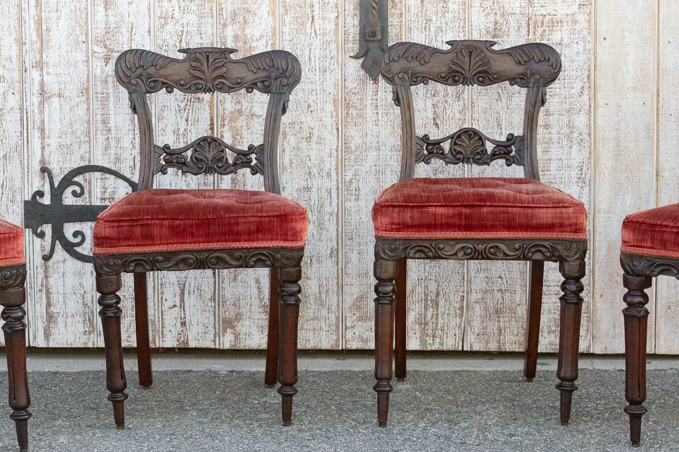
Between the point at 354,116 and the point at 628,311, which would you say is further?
the point at 354,116

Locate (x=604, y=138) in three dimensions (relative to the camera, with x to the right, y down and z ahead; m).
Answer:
(0.70, -0.23, 3.03)

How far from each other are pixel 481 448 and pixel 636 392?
1.13 feet

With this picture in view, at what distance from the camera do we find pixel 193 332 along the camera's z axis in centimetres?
315

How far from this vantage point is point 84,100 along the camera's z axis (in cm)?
305

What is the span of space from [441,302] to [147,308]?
0.79 metres

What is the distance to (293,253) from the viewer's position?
2.51 m

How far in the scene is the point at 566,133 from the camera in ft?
9.93

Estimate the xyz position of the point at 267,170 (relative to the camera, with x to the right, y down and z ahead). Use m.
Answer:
(-0.18, -0.14, 2.80)

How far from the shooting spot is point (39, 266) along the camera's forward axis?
3122mm

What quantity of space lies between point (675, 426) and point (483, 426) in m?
0.42

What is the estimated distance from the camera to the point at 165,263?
2.48 m

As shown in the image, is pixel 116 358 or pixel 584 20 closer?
pixel 116 358

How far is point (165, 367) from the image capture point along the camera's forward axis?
3.07 meters

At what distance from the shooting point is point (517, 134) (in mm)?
2993

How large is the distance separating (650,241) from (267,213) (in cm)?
80

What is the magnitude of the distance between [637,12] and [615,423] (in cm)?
108

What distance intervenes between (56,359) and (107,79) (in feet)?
2.54

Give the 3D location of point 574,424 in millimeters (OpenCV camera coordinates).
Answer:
(521, 439, 2584)

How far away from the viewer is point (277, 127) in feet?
9.18

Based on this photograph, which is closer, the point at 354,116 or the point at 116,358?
the point at 116,358
